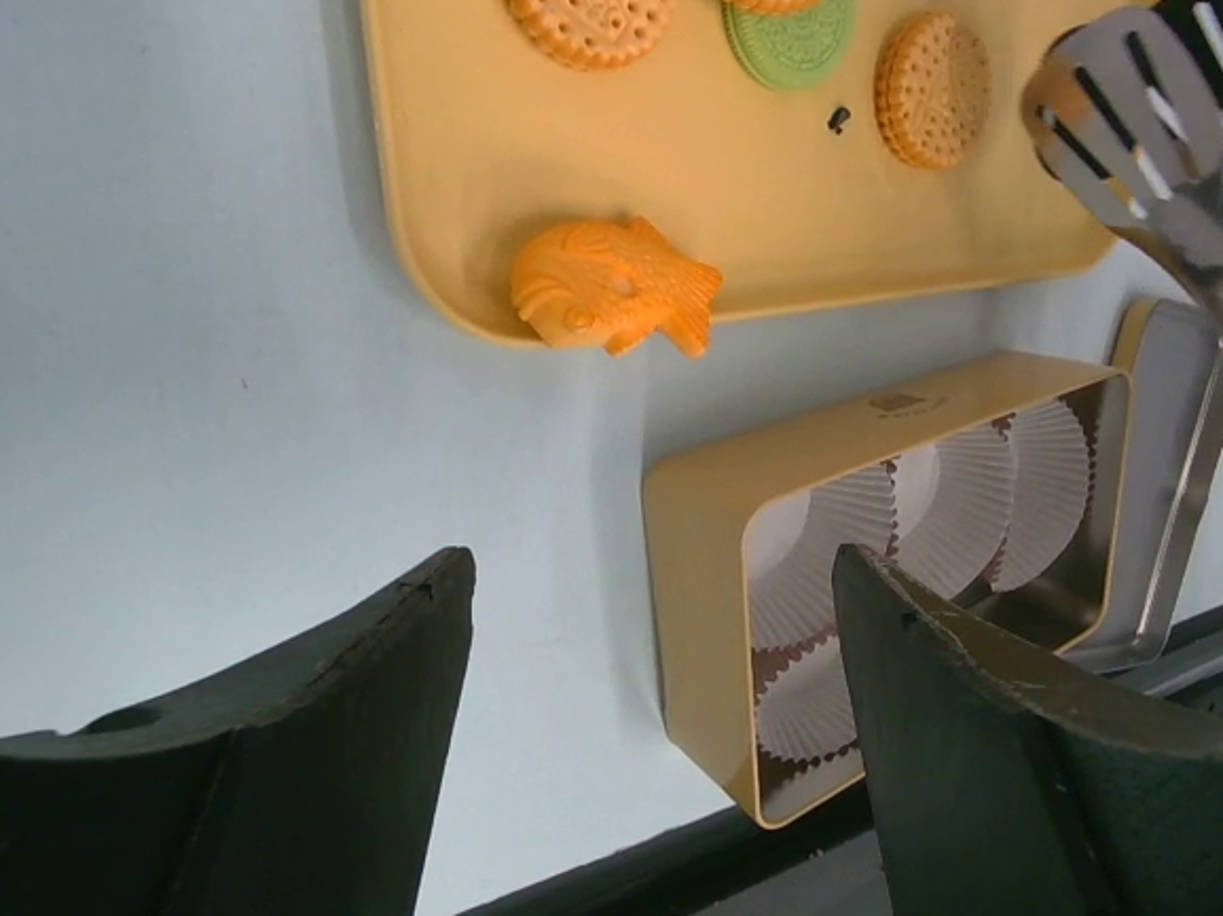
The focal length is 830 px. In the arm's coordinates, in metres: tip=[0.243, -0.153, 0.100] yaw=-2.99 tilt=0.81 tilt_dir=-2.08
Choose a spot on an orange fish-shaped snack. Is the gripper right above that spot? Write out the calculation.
Orange fish-shaped snack: pixel (595, 284)
Where the gripper would land: (470, 456)
Offset right in the picture ≈ 0.025 m
Offset up in the picture ≈ 0.046 m
Picture right, in the arm's axes = (cos(yaw), sin(yaw)) = (cos(-2.99), sin(-2.99)) = (-0.989, -0.151)
Picture up, in the arm's axes = (-sin(yaw), cos(yaw)) = (0.151, -0.989)
Move = offset right × picture right + offset up × picture up = 0.025 × (-0.989, -0.151) + 0.046 × (0.151, -0.989) = (-0.018, -0.049) m
Target = tip + move = (0.243, -0.153) + (-0.018, -0.049) = (0.225, -0.202) m
Distance to move = √((-0.018)² + (-0.049)²) = 0.052 m
Lined up (within 0.02 m)? 0.052 ≥ 0.02, so no
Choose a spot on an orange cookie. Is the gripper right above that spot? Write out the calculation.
Orange cookie: pixel (595, 9)
Where the gripper would land: (470, 456)
Offset right in the picture ≈ 0.033 m
Offset up in the picture ≈ 0.110 m
Picture right, in the arm's axes = (cos(yaw), sin(yaw)) = (cos(-2.99), sin(-2.99)) = (-0.989, -0.151)
Picture up, in the arm's axes = (-sin(yaw), cos(yaw)) = (0.151, -0.989)
Move = offset right × picture right + offset up × picture up = 0.033 × (-0.989, -0.151) + 0.110 × (0.151, -0.989) = (-0.016, -0.114) m
Target = tip + move = (0.243, -0.153) + (-0.016, -0.114) = (0.227, -0.267) m
Distance to move = √((-0.016)² + (-0.114)²) = 0.115 m
Lined up (within 0.02 m)? 0.115 ≥ 0.02, so no
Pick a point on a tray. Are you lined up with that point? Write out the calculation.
Tray: pixel (506, 142)
Where the gripper would land: (470, 456)
Offset right in the picture ≈ 0.013 m
Offset up in the picture ≈ 0.080 m
Picture right, in the arm's axes = (cos(yaw), sin(yaw)) = (cos(-2.99), sin(-2.99)) = (-0.989, -0.151)
Picture up, in the arm's axes = (-sin(yaw), cos(yaw)) = (0.151, -0.989)
Move = offset right × picture right + offset up × picture up = 0.013 × (-0.989, -0.151) + 0.080 × (0.151, -0.989) = (-0.001, -0.081) m
Target = tip + move = (0.243, -0.153) + (-0.001, -0.081) = (0.242, -0.234) m
Distance to move = √((-0.001)² + (-0.081)²) = 0.081 m
Lined up (within 0.02 m)? 0.081 ≥ 0.02, so no
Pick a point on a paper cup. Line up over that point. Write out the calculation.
Paper cup: pixel (946, 548)
Where the gripper would land: (470, 456)
Offset right in the picture ≈ 0.180 m
Offset up in the picture ≈ -0.060 m
Picture right, in the arm's axes = (cos(yaw), sin(yaw)) = (cos(-2.99), sin(-2.99)) = (-0.989, -0.151)
Picture up, in the arm's axes = (-sin(yaw), cos(yaw)) = (0.151, -0.989)
Move = offset right × picture right + offset up × picture up = 0.180 × (-0.989, -0.151) + (-0.060) × (0.151, -0.989) = (-0.187, 0.032) m
Target = tip + move = (0.243, -0.153) + (-0.187, 0.032) = (0.056, -0.121) m
Distance to move = √((-0.187)² + 0.032²) = 0.190 m
Already lined up (within 0.02 m)? 0.190 ≥ 0.02, so no
